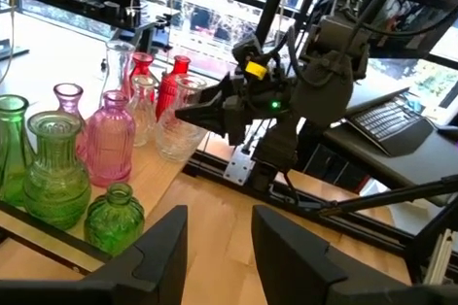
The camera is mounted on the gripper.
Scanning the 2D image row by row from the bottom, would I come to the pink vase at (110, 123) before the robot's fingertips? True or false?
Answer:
False.
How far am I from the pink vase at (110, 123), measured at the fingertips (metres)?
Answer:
0.305 metres.
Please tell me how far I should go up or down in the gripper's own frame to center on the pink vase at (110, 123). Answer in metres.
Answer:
0.032 metres down.
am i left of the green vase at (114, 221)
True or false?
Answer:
False.
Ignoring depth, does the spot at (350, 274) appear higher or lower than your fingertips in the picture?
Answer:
Lower.
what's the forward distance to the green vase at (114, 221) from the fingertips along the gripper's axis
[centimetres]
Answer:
18.9 centimetres.
